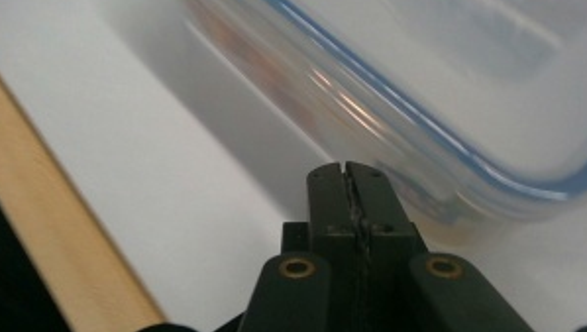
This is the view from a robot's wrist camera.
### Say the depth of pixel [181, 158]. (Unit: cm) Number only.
18.3

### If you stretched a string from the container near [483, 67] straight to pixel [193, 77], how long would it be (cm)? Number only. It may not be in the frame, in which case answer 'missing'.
13.4

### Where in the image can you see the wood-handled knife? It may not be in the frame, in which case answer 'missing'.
missing

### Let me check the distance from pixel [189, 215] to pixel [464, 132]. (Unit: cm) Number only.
11.7

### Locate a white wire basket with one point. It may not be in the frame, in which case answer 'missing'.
missing

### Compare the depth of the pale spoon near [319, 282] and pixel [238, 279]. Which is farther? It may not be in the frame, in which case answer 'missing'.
missing

